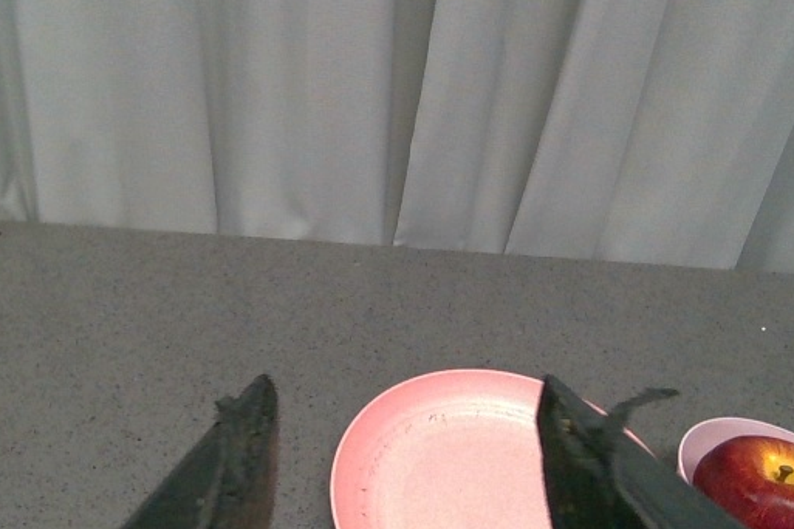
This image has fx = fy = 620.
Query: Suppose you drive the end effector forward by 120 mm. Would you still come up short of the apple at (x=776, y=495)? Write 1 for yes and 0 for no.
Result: 1
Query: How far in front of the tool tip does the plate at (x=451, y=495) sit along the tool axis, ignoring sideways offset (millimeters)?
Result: About 208 mm.
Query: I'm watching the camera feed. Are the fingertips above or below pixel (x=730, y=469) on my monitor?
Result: Above.
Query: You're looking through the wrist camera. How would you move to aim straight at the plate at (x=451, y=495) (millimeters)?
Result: Right 64 mm, down 265 mm.
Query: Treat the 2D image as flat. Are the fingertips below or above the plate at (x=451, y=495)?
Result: Above.
